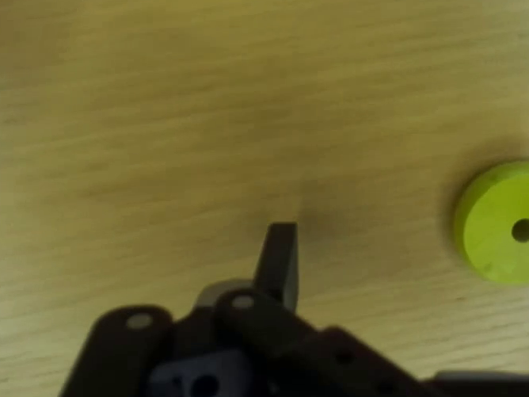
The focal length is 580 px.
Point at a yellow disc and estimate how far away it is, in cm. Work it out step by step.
Location: (517, 209)
Opposite edges: (517, 162), (517, 283)
Size in pixels = 283 − 162 = 121 px
Actual size ≈ 3.7 cm
Depth = focal length × actual size / size in pixels = 580 × 3.7 / 121 = 17.7 cm
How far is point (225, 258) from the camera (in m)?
0.17
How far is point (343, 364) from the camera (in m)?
0.09
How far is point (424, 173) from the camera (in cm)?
17.0
